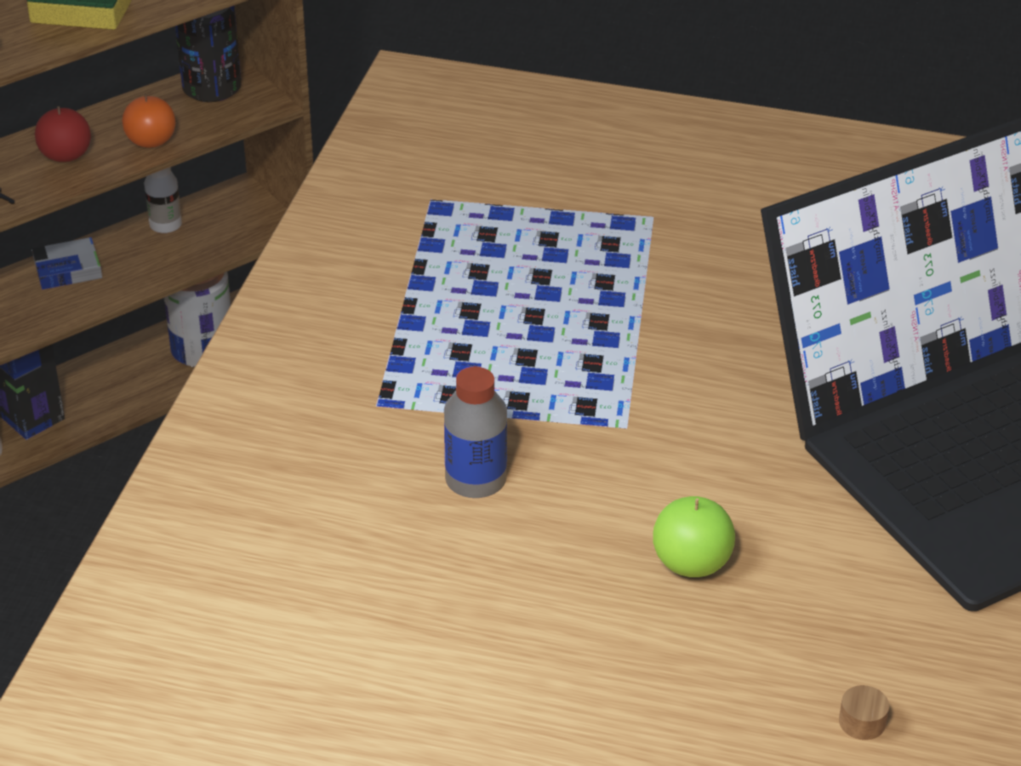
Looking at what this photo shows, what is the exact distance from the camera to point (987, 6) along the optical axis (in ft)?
12.106

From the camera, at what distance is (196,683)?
1542mm

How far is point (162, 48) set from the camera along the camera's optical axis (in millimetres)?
3570

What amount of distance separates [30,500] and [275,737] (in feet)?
4.332

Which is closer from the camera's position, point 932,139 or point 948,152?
point 948,152

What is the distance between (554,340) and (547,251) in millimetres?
127

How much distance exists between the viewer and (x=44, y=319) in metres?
2.700

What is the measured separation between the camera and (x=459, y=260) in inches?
75.82

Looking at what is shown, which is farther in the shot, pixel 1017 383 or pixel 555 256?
pixel 555 256

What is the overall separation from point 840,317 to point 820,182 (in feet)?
1.096

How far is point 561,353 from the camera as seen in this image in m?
1.826

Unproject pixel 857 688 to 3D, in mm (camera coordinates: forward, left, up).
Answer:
(1515, -247, -217)

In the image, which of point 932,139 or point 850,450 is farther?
point 932,139

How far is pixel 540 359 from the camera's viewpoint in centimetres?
182.0

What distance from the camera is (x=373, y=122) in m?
2.094

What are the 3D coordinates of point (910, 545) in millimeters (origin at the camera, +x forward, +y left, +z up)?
(1638, -308, -125)

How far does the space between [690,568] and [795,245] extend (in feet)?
0.914
